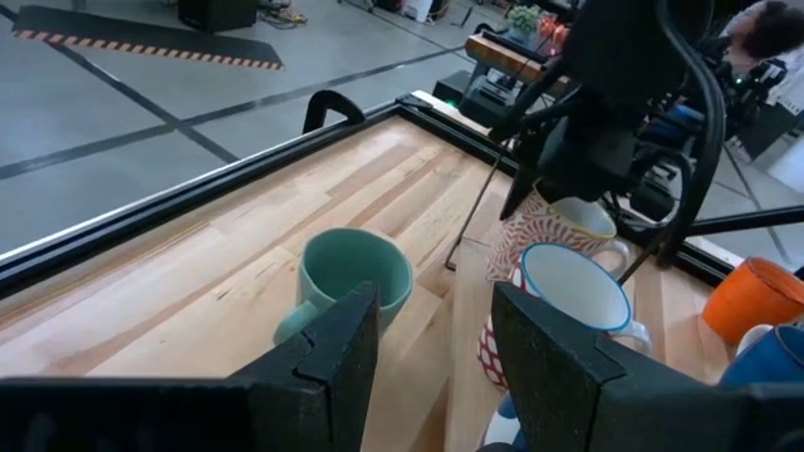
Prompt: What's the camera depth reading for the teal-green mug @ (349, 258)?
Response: Approximately 35.8 centimetres.

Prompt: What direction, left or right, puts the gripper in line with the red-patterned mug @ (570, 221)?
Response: Right.

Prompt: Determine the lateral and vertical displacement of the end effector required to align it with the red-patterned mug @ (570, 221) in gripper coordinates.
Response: Right: 12.3 centimetres / down: 5.0 centimetres.

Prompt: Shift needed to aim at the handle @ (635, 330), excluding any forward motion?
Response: Right: 15.4 centimetres / down: 11.1 centimetres.

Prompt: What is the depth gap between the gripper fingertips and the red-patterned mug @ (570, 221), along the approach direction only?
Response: Approximately 21.4 centimetres.

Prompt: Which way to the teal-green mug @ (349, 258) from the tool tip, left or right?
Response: Left.

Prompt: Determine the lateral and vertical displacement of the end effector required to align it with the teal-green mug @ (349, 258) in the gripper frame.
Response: Left: 5.9 centimetres / down: 9.0 centimetres.

